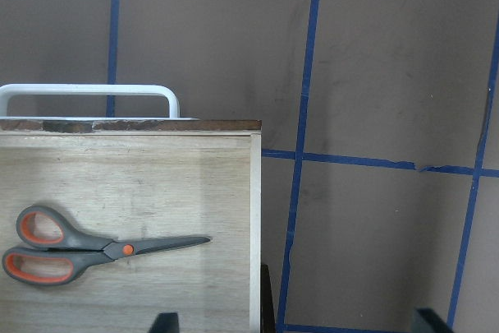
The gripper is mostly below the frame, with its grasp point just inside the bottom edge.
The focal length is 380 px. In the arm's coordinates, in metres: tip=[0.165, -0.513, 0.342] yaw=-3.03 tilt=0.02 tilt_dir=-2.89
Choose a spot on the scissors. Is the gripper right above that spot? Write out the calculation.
Scissors: at (62, 252)
Where the gripper would land: (269, 198)
Error right in the image: about -0.211 m
Error up in the image: about -0.030 m
Image right, in the arm's axes = (cos(yaw), sin(yaw)) = (cos(-3.03), sin(-3.03)) = (-0.994, -0.111)
Image up, in the arm's axes = (-sin(yaw), cos(yaw)) = (0.111, -0.994)
Move = error right * image right + error up * image up = -0.211 * (-0.994, -0.111) + (-0.030) * (0.111, -0.994) = (0.206, 0.053) m
Goal = tip + move = (0.165, -0.513) + (0.206, 0.053) = (0.371, -0.460) m
Length of the move = sqrt(0.206^2 + 0.053^2) = 0.213 m
Lined up (within 0.02 m)? 0.213 >= 0.02, so no
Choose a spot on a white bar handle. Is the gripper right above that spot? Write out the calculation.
White bar handle: at (11, 90)
Where the gripper would land: (269, 198)
Error right in the image: about -0.236 m
Error up in the image: about 0.126 m
Image right, in the arm's axes = (cos(yaw), sin(yaw)) = (cos(-3.03), sin(-3.03)) = (-0.994, -0.111)
Image up, in the arm's axes = (-sin(yaw), cos(yaw)) = (0.111, -0.994)
Move = error right * image right + error up * image up = -0.236 * (-0.994, -0.111) + 0.126 * (0.111, -0.994) = (0.249, -0.099) m
Goal = tip + move = (0.165, -0.513) + (0.249, -0.099) = (0.414, -0.612) m
Length of the move = sqrt(0.249^2 + (-0.099)^2) = 0.268 m
Lined up (within 0.02 m)? 0.268 >= 0.02, so no
